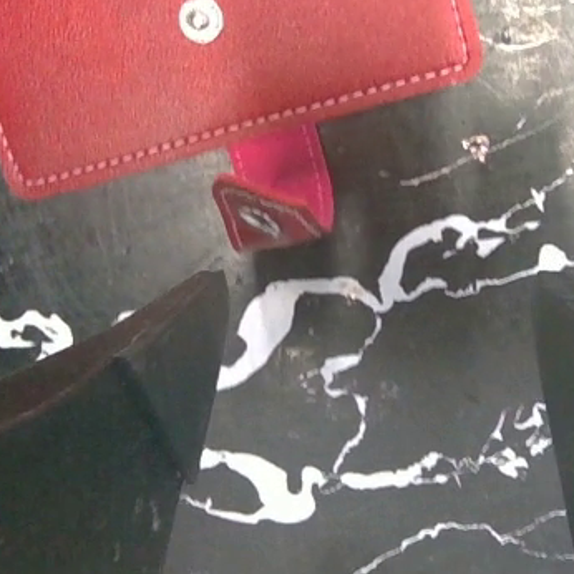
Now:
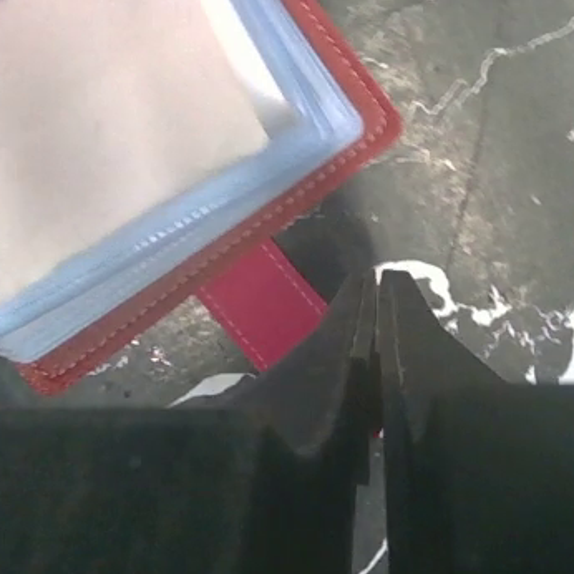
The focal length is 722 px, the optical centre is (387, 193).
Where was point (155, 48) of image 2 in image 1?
out of view
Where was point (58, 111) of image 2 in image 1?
out of view
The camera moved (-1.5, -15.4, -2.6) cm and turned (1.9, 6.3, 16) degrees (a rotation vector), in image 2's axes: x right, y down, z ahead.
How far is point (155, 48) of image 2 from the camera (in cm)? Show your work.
In image 1: out of view, so can't triangulate
Estimated depth ≈ 13.8 cm
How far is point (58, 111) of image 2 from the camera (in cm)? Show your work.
In image 1: out of view, so can't triangulate
Estimated depth ≈ 13.8 cm
